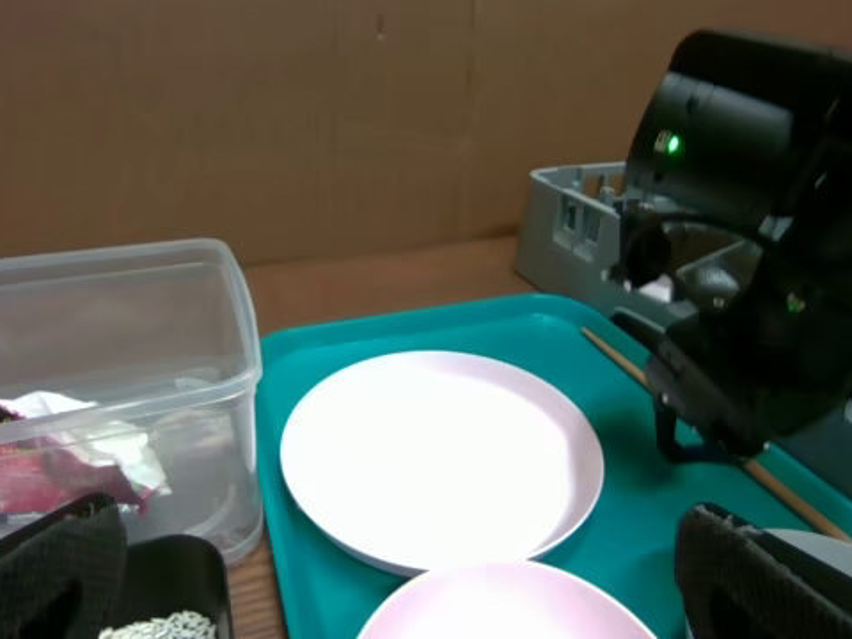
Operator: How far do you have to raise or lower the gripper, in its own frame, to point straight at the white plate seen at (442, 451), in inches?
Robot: Shift 6.2 inches down.
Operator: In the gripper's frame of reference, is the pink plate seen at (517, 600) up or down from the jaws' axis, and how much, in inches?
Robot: The gripper should go 5.2 inches down.
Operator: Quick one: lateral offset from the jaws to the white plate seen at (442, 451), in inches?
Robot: 1.0 inches right, approximately.
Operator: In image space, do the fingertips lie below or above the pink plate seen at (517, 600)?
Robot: The fingertips appear above the pink plate seen at (517, 600) in the photo.
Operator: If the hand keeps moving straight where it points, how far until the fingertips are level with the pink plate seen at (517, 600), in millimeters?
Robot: I'd say 89 millimeters.
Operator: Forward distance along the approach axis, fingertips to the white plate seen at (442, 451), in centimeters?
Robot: 21.5 centimeters along the approach axis.
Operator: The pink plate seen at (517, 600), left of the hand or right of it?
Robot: Right!
